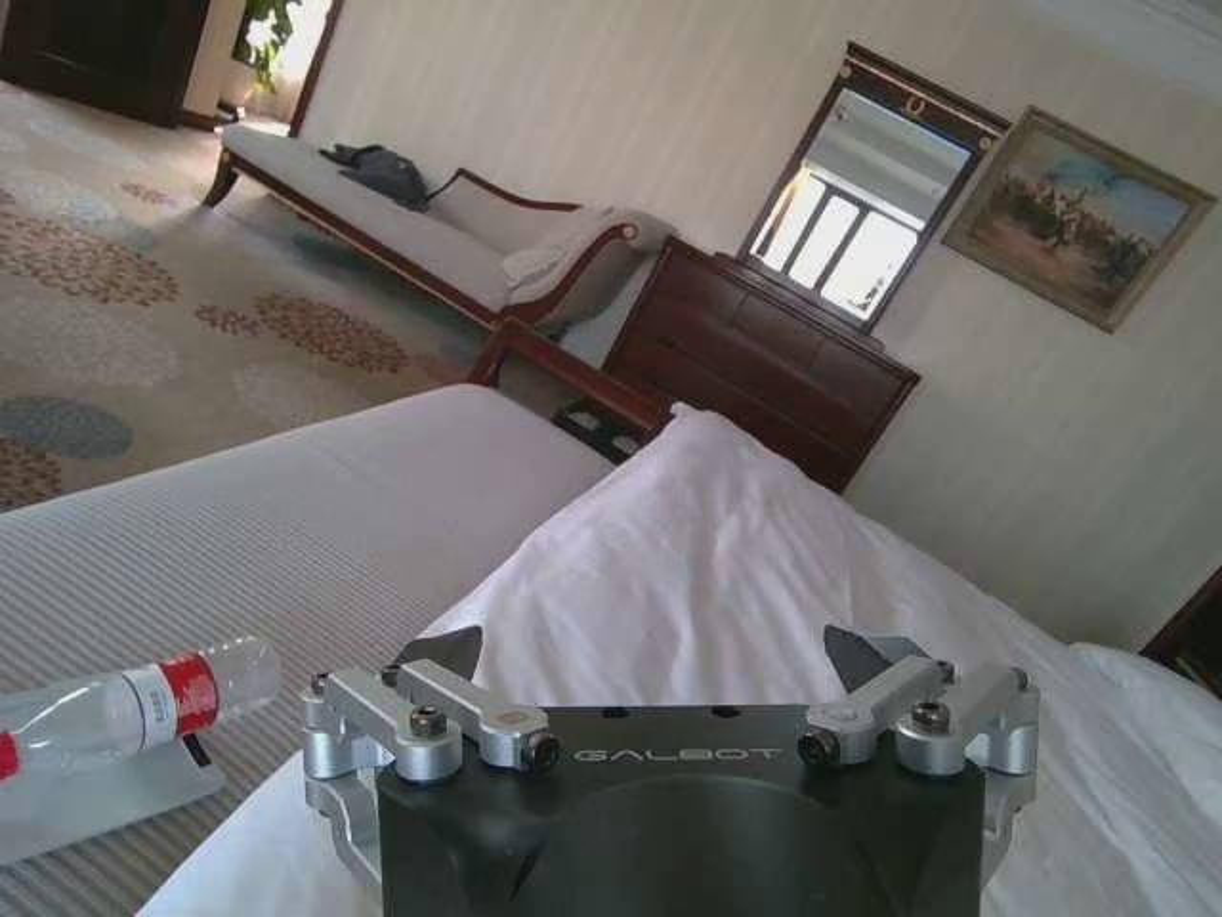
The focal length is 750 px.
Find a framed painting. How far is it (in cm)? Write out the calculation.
Location: (1072, 218)
Endpoints: (986, 170), (1163, 265)
Apparent size = √((1163 − 986)² + (265 − 170)²) = 201 px
Actual size ≈ 81.3 cm
Depth = focal length × actual size ÷ apparent size = 750 × 81.3 ÷ 201 = 303.4 cm
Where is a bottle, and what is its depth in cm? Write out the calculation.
Location: (96, 721)
Endpoints: (127, 671), (146, 749)
Apparent size = √((146 − 127)² + (749 − 671)²) = 80 px
Actual size ≈ 6.0 cm
Depth = focal length × actual size ÷ apparent size = 750 × 6.0 ÷ 80 = 56.2 cm
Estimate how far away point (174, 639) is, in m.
0.70
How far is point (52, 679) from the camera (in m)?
0.61
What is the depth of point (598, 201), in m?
3.62
